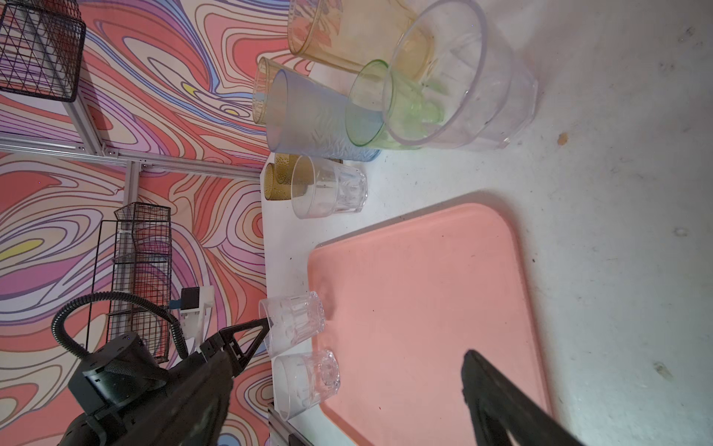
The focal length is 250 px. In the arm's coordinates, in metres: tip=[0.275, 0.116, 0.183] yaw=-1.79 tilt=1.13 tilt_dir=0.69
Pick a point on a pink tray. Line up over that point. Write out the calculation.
Pink tray: at (419, 285)
Going straight down, the gripper lands at: (537, 309)
Gap right in the picture ≈ -0.108 m
Gap up in the picture ≈ 0.007 m
Picture right, in the arm's axes = (cos(yaw), sin(yaw)) = (cos(-1.79), sin(-1.79)) = (-0.217, -0.976)
Picture up, in the arm's axes = (-sin(yaw), cos(yaw)) = (0.976, -0.217)
Move = gap right × picture right + gap up × picture up = -0.108 × (-0.217, -0.976) + 0.007 × (0.976, -0.217) = (0.030, 0.104) m
Goal = tip + move = (0.275, 0.116) + (0.030, 0.104) = (0.305, 0.220) m
Distance to move = √(0.030² + 0.104²) = 0.108 m
Lined up before moving (within 0.02 m)? 0.108 ≥ 0.02, so no
